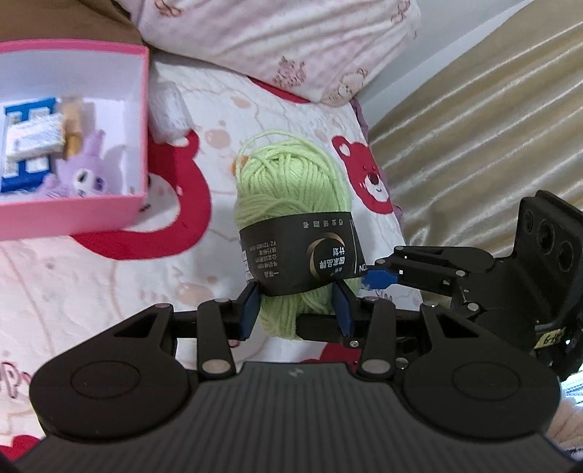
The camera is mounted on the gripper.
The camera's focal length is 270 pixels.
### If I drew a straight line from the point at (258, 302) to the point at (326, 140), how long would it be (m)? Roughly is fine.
~0.52 m

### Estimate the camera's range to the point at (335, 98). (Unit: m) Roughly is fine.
~0.63 m

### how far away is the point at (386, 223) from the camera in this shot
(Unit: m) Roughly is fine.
~0.65 m

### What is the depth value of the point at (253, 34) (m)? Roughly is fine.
~0.37 m

